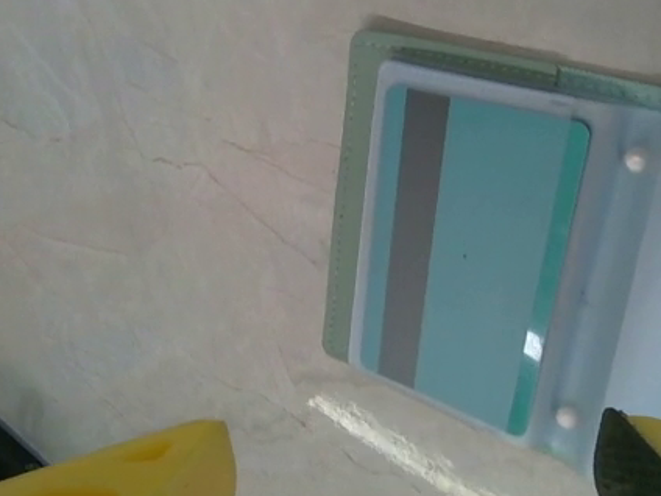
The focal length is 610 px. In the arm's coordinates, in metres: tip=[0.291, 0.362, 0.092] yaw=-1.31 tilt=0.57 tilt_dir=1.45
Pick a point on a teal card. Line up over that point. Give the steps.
Teal card: pixel (477, 255)
Where the gripper would land: (558, 301)
Gap right in the image ~ -0.021 m
Gap up in the image ~ 0.009 m
Image right, in the arm's axes = (cos(yaw), sin(yaw)) = (cos(-1.31), sin(-1.31)) = (0.258, -0.966)
Image up, in the arm's axes = (-sin(yaw), cos(yaw)) = (0.966, 0.258)
Move = gap right * image right + gap up * image up = -0.021 * (0.258, -0.966) + 0.009 * (0.966, 0.258) = (0.003, 0.023) m
Goal = tip + move = (0.291, 0.362) + (0.003, 0.023) = (0.294, 0.385) m
Length of the move = sqrt(0.003**2 + 0.023**2) = 0.023 m
Lined up before the move (within 0.02 m)? 0.023 >= 0.02, so no
